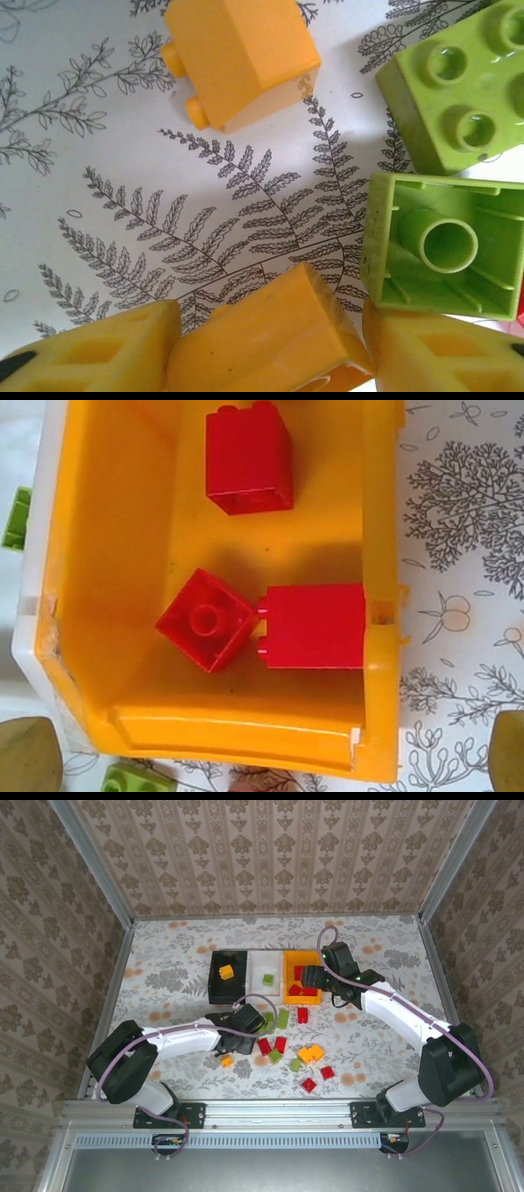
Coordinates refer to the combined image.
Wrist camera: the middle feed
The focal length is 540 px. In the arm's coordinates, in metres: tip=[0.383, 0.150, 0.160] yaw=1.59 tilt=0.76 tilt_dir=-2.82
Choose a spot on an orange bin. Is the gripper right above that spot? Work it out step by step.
Orange bin: pixel (382, 476)
Where the gripper would land: (354, 713)
Error right in the image ≈ 0.018 m
Error up in the image ≈ 0.072 m
Image right, in the arm's axes = (cos(yaw), sin(yaw)) = (cos(1.59), sin(1.59)) = (-0.019, 1.000)
Image up, in the arm's axes = (-sin(yaw), cos(yaw)) = (-1.000, -0.019)
Move = error right * image right + error up * image up = 0.018 * (-0.019, 1.000) + 0.072 * (-1.000, -0.019) = (-0.072, 0.017) m
Goal = tip + move = (0.383, 0.150) + (-0.072, 0.017) = (0.311, 0.167) m
Length of the move = sqrt((-0.072)^2 + 0.017^2) = 0.074 m
Lined up (within 0.02 m)? 0.074 >= 0.02, so no
